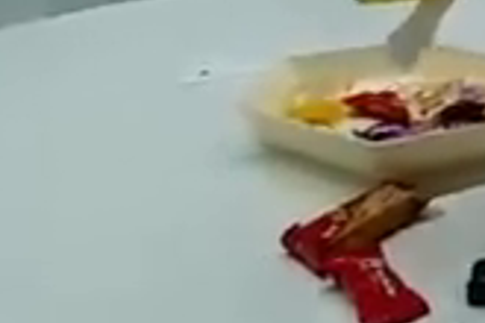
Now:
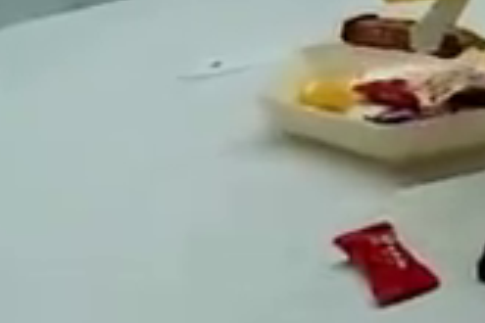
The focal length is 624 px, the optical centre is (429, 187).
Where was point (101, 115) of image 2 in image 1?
[86, 126]
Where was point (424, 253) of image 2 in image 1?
[413, 278]
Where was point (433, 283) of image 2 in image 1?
[423, 309]
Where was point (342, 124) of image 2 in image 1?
[330, 139]
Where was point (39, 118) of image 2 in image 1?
[24, 128]
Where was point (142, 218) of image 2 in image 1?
[125, 235]
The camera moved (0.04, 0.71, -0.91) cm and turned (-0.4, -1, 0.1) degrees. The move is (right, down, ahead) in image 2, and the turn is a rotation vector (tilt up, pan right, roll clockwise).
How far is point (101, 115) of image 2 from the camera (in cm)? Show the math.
Same point in image 1: (86, 126)
Lens distortion: too large to triangulate
Depth by eye: about 48.5 cm
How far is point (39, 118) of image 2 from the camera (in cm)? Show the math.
Same point in image 1: (24, 128)
Lens distortion: too large to triangulate
Depth by eye: about 48.7 cm
